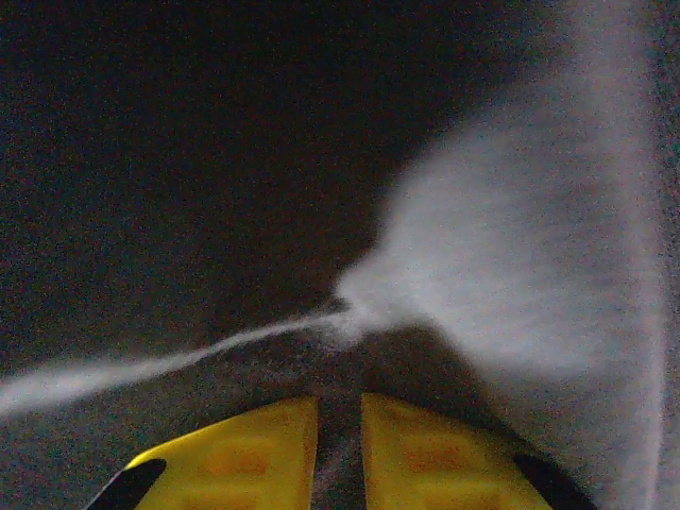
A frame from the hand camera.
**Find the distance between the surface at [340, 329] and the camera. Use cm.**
Approximately 8.5 cm.

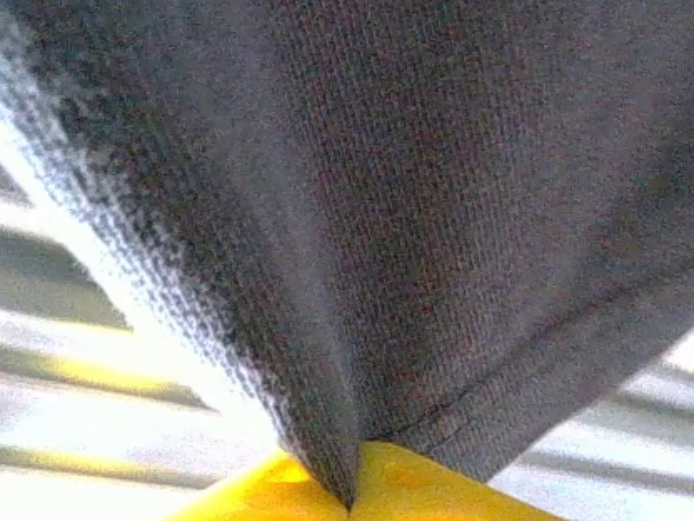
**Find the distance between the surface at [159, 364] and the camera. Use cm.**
Approximately 13.2 cm.

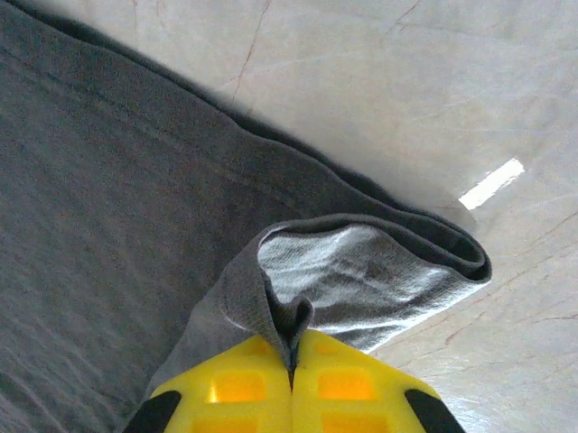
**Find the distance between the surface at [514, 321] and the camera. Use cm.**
Approximately 15.0 cm.

